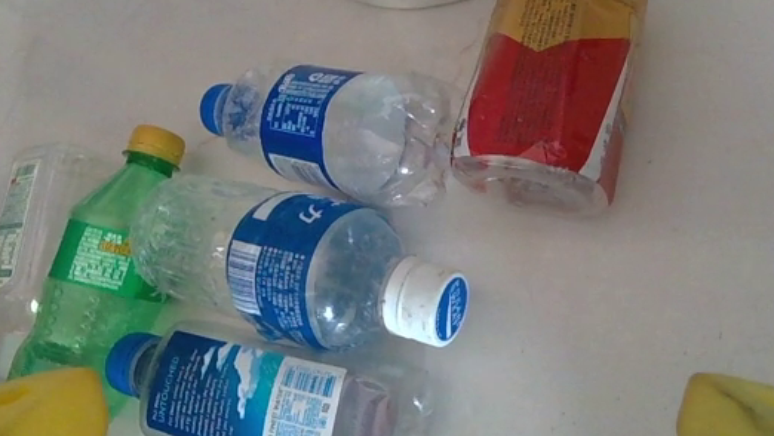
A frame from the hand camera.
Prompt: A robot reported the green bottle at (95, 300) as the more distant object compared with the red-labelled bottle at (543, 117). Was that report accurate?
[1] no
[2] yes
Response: 2

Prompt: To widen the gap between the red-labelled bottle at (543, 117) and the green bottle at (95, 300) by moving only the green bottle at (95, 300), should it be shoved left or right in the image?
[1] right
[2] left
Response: 2

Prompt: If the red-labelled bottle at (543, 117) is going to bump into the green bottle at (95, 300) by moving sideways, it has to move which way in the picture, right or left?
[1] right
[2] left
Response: 2

